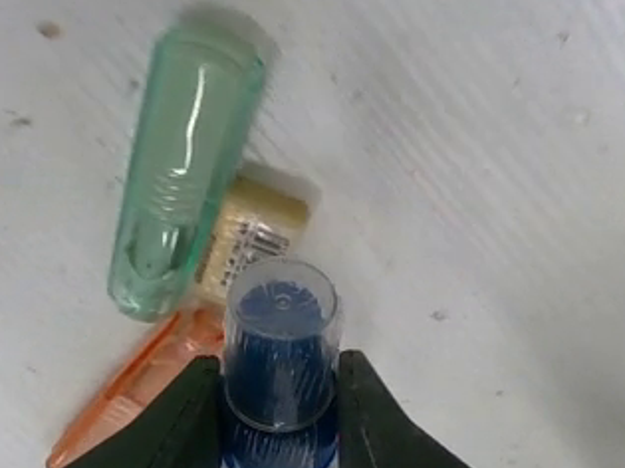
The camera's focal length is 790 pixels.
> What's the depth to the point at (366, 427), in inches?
4.0 inches
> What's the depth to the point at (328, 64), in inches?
7.7 inches
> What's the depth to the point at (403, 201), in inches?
8.2 inches
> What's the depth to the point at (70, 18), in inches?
7.8 inches
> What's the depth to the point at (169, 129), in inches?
7.6 inches
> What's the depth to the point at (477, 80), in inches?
7.6 inches
